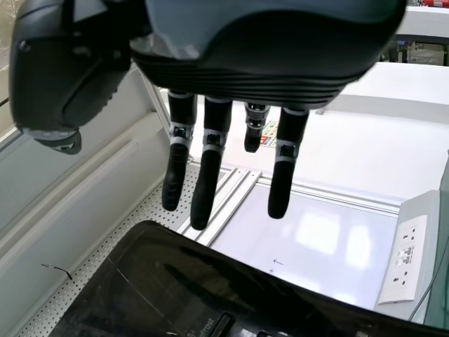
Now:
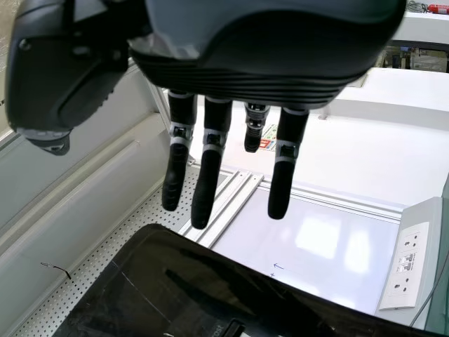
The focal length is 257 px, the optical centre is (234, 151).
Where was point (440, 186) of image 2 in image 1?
[437, 178]
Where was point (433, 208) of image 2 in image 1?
[430, 201]
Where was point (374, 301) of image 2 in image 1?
[374, 295]
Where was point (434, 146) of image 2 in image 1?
[432, 140]
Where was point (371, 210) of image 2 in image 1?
[370, 205]
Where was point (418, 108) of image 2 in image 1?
[415, 102]
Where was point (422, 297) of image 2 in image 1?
[421, 290]
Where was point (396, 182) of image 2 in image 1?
[394, 176]
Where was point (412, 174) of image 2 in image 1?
[410, 168]
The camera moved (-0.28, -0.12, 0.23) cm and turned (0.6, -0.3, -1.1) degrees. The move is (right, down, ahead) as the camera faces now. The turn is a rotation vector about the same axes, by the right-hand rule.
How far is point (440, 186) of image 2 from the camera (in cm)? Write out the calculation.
Same point in image 1: (437, 178)
Lens distortion: too large to triangulate
Depth by eye ≈ 55.0 cm
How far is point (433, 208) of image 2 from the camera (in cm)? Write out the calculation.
Same point in image 1: (430, 201)
Lens distortion: too large to triangulate
Depth by eye ≈ 45.8 cm
